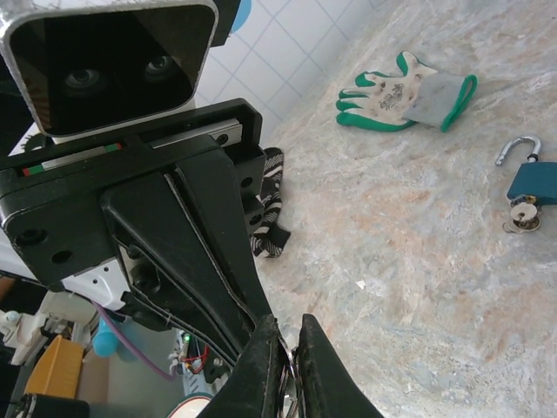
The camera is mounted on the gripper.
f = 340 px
Between the spot at pixel x=81, y=29 and the blue padlock located at x=532, y=181, which is nearer the lens? Tell me briefly.
The spot at pixel x=81, y=29, by the look of it.
The key located at x=520, y=217 or the spot at pixel x=258, y=343: which one is nearer the camera? Tell me briefly.
Pretty sure it's the spot at pixel x=258, y=343.
How much farther from the viewer is the spot at pixel x=526, y=380 than the spot at pixel x=209, y=263 in inches? Roughly is fine. Tell me briefly.
That's about 5 inches.
Find how much deeper the spot at pixel x=504, y=99 is than the spot at pixel x=197, y=72 in this image. In inches, please. Roughly is fine. Tell me briefly.
Estimated 10 inches.
Say how far the key located at x=520, y=217 is from the spot at pixel x=526, y=380. In inches, please. Roughly is fine. Tell me briefly.
5 inches
